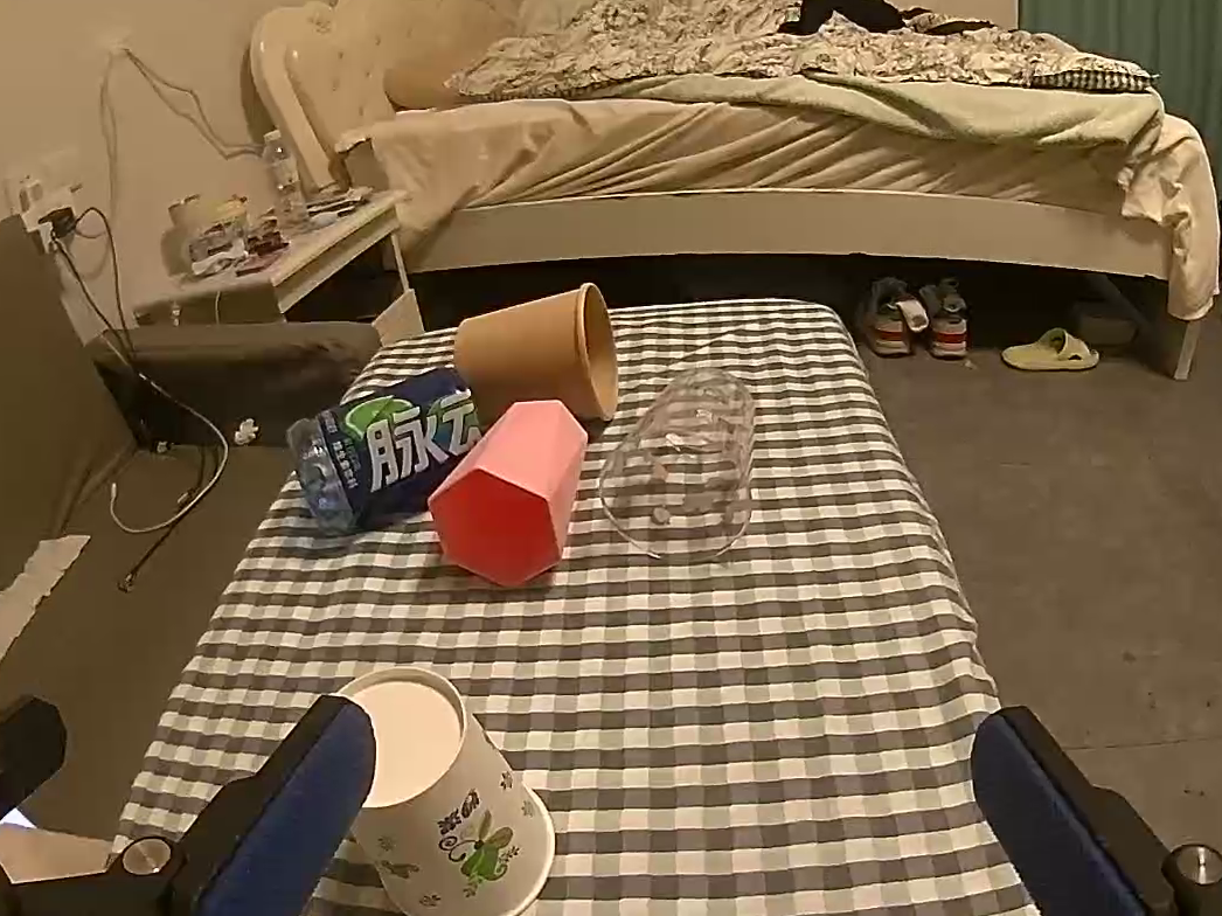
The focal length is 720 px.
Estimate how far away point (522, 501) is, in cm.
32.1
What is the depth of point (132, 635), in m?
0.608
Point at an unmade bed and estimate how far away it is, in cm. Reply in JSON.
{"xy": [795, 112], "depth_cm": 124.0}
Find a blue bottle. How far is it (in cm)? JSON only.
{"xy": [383, 451], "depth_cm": 37.0}
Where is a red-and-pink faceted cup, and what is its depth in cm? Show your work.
Pixel: (506, 492)
Edges: (470, 451), (567, 535)
Span in the image = √((567 - 470)² + (535 - 451)²) = 128 px
Actual span ≈ 6.0 cm
Distance = focal length × actual span / span in the image = 720 × 6.0 / 128 = 33.8 cm
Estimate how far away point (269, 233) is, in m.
1.124
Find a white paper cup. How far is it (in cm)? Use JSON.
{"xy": [448, 807], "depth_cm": 18.9}
